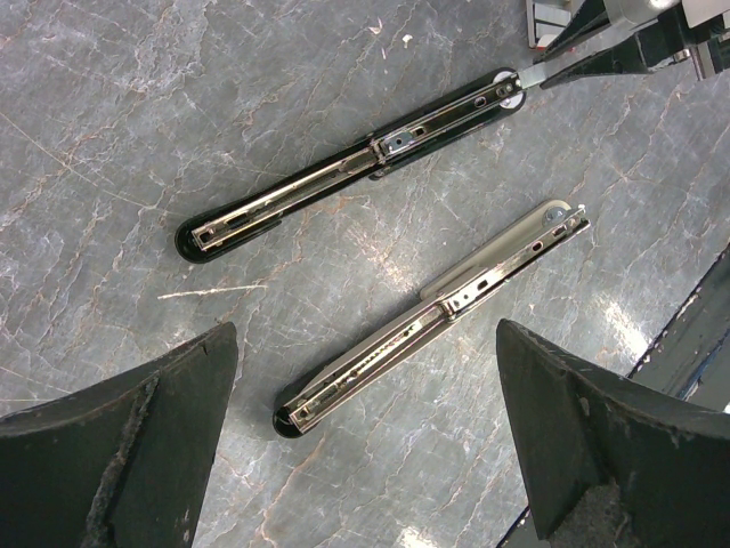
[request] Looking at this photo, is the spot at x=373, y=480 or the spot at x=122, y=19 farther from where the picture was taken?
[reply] Ranking the spot at x=373, y=480 and the spot at x=122, y=19 by depth, the farther comes out as the spot at x=373, y=480.
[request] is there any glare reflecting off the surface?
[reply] Yes, there are bright reflections on it, including toward the right side.
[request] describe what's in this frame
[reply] Two long, narrow stapler-like objects, one black and one silvery with a dark end, lie opened out on a grey marbled surface, with dark gripper fingers at the bottom corners and another mechanical gripper at the top right.
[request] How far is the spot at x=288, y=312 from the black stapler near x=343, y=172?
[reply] distance from the spot at x=288, y=312 to the black stapler near x=343, y=172 is roughly 0.103 metres
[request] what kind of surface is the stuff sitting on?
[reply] It's a grey, marble-patterned surface with pale veins.
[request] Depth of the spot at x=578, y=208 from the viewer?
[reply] From the look of it, the spot at x=578, y=208 is 0.350 metres from the camera.
